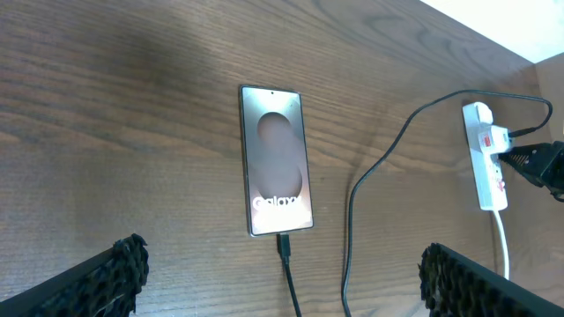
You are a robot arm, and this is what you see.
The object referred to as the phone near (273, 136) is roughly 0.163m long.
